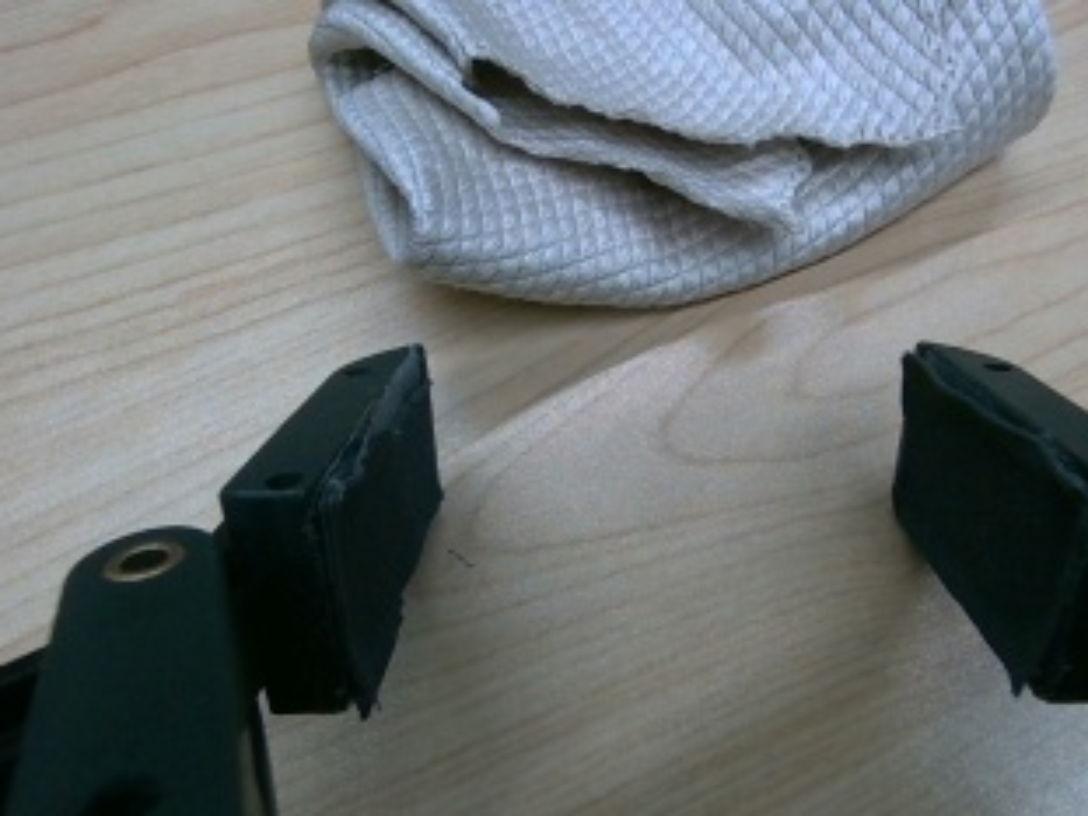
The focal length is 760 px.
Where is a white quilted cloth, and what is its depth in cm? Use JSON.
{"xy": [631, 152], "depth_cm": 10.6}
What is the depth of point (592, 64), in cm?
10.7
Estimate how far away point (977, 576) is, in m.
0.080
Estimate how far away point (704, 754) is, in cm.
9.0
